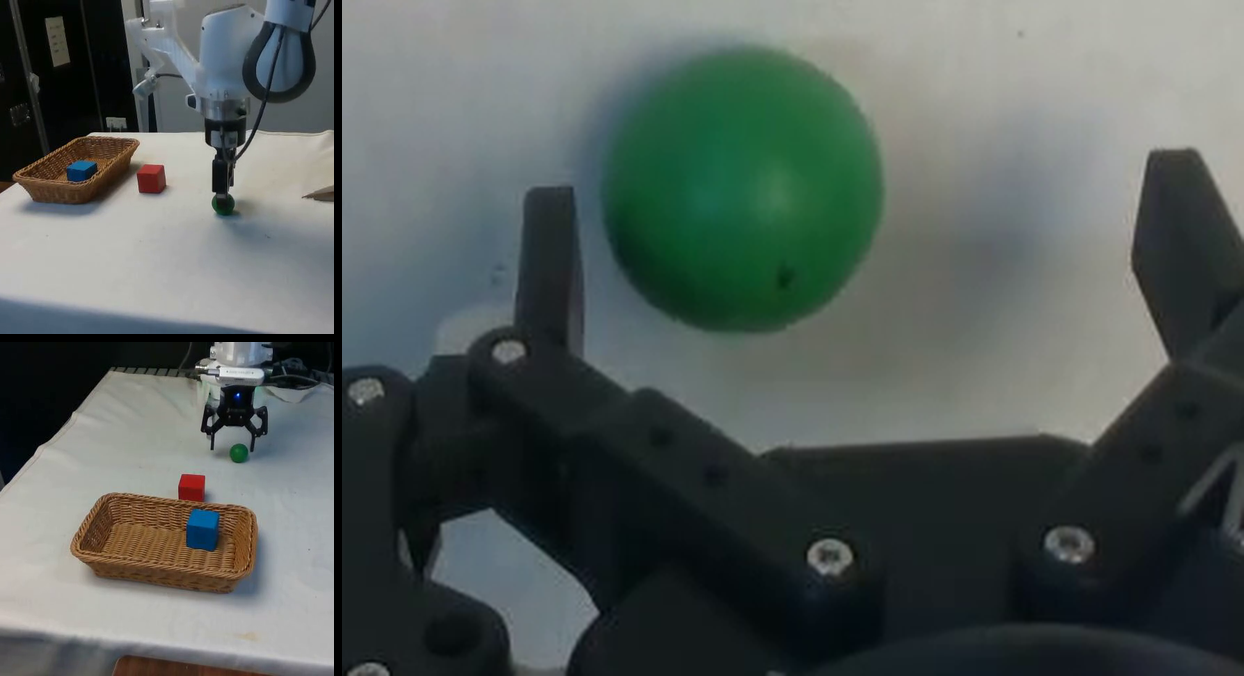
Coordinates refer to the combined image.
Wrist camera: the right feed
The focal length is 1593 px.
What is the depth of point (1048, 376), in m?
0.304
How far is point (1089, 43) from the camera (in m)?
0.262
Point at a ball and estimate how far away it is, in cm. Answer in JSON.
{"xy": [742, 185], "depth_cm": 23.5}
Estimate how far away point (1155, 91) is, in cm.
26.8
